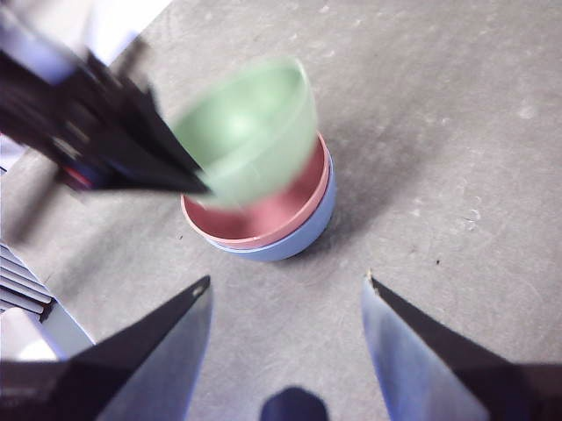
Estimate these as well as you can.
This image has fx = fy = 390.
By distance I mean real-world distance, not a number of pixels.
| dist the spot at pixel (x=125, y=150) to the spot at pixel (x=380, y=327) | 19.2 cm. |
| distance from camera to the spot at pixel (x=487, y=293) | 32.5 cm. |
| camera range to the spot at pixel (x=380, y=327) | 11.1 cm. |
